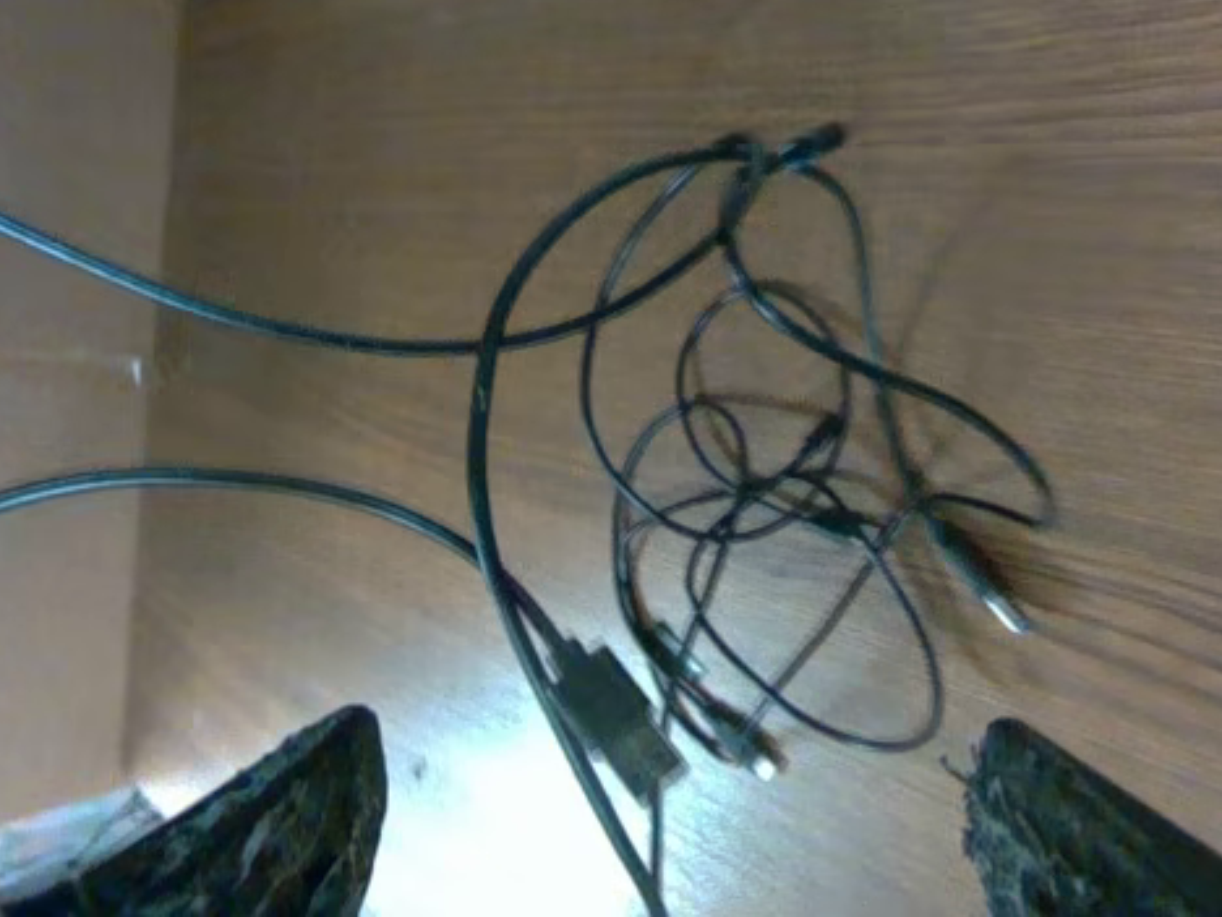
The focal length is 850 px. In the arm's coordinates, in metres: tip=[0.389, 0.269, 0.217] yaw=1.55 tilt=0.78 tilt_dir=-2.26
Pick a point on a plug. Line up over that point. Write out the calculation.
Plug: at (970, 563)
Going straight down, the gripper lands at: (1120, 566)
Offset right in the picture ~ -0.049 m
Offset up in the picture ~ -0.002 m
Picture right, in the arm's axes = (cos(yaw), sin(yaw)) = (cos(1.55), sin(1.55)) = (0.021, 1.000)
Picture up, in the arm's axes = (-sin(yaw), cos(yaw)) = (-1.000, 0.021)
Move = offset right * picture right + offset up * picture up = -0.049 * (0.021, 1.000) + (-0.002) * (-1.000, 0.021) = (0.001, -0.049) m
Goal = tip + move = (0.389, 0.269) + (0.001, -0.049) = (0.390, 0.220) m
Length of the move = sqrt(0.001**2 + (-0.049)**2) = 0.049 m
Already lined up (within 0.02 m)? 0.049 >= 0.02, so no
